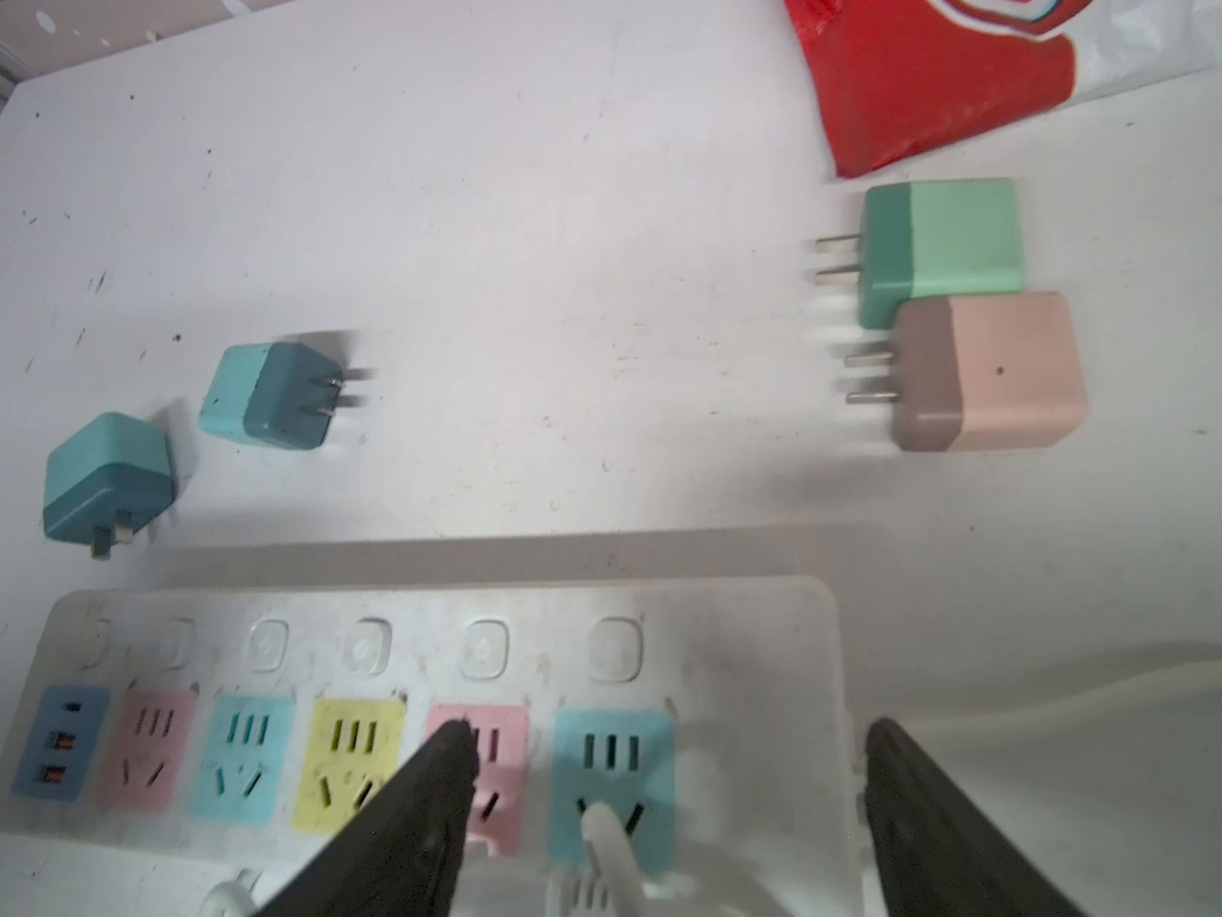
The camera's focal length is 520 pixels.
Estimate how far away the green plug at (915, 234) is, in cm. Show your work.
Physical size: about 3.9 cm
Opposite edges: (910, 183), (923, 297)
Apparent size = sqrt((923 - 910)^2 + (297 - 183)^2) = 115 px
Depth = focal length * physical size / apparent size = 520 * 3.9 / 115 = 17.6 cm
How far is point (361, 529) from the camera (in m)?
0.217
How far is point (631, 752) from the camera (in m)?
0.137
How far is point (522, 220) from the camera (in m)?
0.247
